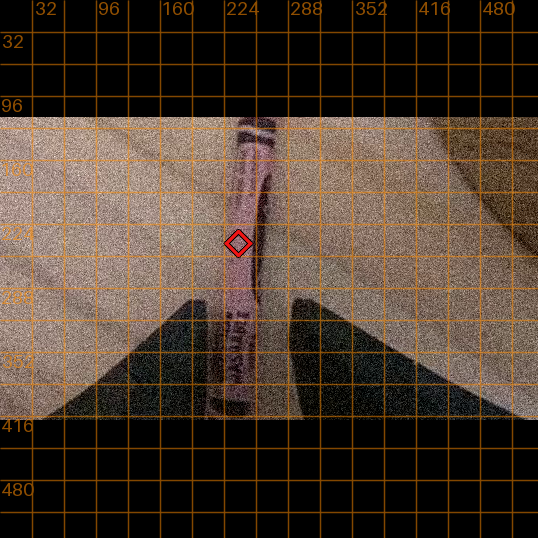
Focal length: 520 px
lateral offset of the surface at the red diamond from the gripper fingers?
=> Left: 0.4 cm.
